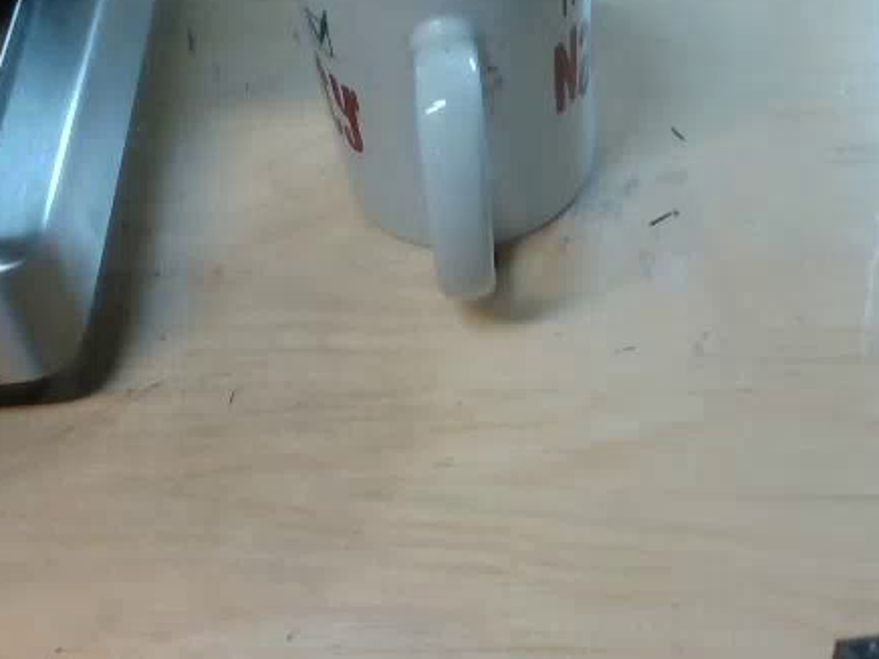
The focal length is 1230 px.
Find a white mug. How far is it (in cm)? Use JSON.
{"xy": [444, 101], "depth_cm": 30.1}
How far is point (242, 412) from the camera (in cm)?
35.5
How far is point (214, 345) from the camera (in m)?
0.370
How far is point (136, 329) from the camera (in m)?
0.378
